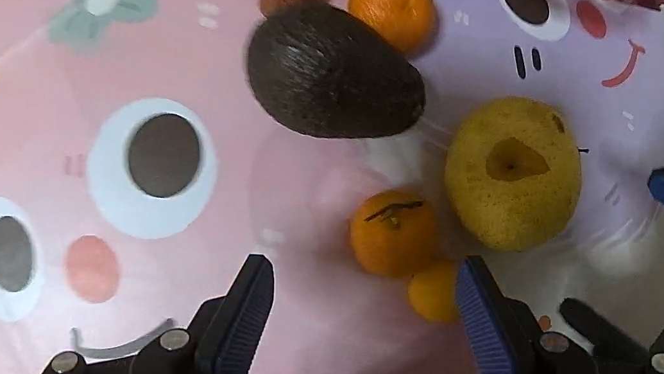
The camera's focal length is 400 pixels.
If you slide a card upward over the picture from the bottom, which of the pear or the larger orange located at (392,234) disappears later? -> The pear
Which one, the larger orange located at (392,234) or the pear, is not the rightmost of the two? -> The larger orange
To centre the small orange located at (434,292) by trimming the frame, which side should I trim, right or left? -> Left
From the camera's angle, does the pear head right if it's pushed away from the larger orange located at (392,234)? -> Yes
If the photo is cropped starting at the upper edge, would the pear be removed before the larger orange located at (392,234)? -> Yes
